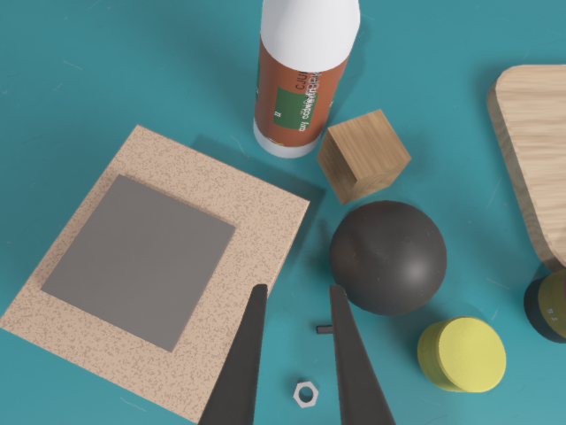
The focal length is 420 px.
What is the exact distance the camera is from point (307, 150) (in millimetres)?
302

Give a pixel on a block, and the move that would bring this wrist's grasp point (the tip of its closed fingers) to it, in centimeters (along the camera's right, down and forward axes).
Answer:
(362,156), offset (4.5, -5.8, 13.8)

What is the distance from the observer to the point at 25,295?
177mm

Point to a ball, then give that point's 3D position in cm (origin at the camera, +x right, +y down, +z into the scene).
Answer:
(388, 258), at (5.4, 2.3, 21.5)

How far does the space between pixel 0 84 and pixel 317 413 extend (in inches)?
12.09

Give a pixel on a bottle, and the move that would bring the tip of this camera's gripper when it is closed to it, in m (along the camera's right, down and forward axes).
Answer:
(300, 70), offset (0.004, -0.096, 0.093)

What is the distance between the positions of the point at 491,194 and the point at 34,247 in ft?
1.022

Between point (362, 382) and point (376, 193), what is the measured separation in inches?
8.85

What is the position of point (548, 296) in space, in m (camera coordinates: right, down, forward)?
(0.163, 0.051, 0.259)

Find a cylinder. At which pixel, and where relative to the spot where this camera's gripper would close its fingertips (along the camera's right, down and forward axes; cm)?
[462, 355], offset (9.5, 5.7, 11.0)

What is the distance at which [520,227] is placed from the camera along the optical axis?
0.994 ft

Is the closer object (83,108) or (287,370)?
(287,370)

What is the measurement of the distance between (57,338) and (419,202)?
9.32 inches

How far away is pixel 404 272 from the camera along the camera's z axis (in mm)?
215

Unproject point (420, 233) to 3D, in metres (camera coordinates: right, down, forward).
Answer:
(0.071, 0.011, 0.220)

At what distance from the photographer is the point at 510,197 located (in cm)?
31.2

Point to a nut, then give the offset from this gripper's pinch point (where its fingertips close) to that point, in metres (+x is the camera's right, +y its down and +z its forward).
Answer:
[313,394], offset (0.013, 0.081, 0.115)

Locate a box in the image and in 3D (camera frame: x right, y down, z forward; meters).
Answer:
(220,301), at (-0.027, 0.039, 0.185)

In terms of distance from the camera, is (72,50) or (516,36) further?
(516,36)

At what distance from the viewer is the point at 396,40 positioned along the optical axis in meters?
0.357

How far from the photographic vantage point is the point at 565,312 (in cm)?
24.7

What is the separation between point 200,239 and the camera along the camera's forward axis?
188 mm
